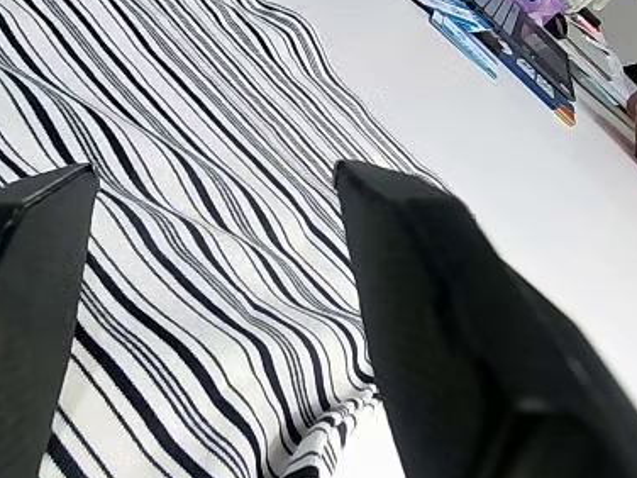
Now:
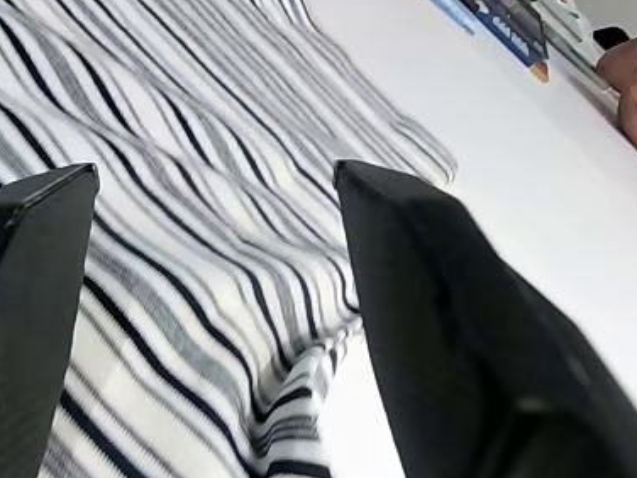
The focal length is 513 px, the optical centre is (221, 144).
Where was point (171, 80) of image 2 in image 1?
[188, 140]
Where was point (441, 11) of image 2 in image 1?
[463, 53]
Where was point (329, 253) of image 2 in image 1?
[341, 319]
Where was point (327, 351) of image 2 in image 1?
[336, 425]
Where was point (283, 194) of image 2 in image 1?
[298, 257]
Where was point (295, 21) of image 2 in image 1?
[312, 73]
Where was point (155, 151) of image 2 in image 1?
[169, 215]
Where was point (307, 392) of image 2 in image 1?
[315, 472]
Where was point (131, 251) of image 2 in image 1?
[143, 322]
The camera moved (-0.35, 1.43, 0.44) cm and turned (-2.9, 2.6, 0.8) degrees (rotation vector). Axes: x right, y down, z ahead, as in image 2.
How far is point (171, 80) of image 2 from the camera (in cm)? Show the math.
Same point in image 1: (188, 140)
Lens distortion: small
Corrected for the turn = (188, 140) rotated by (2.9, -2.6, -0.8) degrees = (164, 115)
Parallax in y = 115 - 80 = 35 px
Pixels from centre = 115 - 144 = -29 px
Depth = (focal length * move down - pixels from centre * move ahead) / parallax = (513 * 1.43 - (-29) * 0.44) / 35 = (733.59 - (-12.76)) / 35 = 746.35 / 35 = 21.3 cm
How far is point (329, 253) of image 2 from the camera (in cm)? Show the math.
Same point in image 1: (341, 319)
Lens distortion: small
Corrected for the turn = (341, 319) rotated by (2.9, -2.6, -0.8) degrees = (317, 287)
Parallax in y = 287 - 253 = 34 px
Pixels from centre = 287 - 144 = 143 px
Depth = (focal length * move down - pixels from centre * move ahead) / parallax = (513 * 1.43 - 143 * 0.44) / 34 = (733.59 - 62.92) / 34 = 670.67 / 34 = 19.7 cm
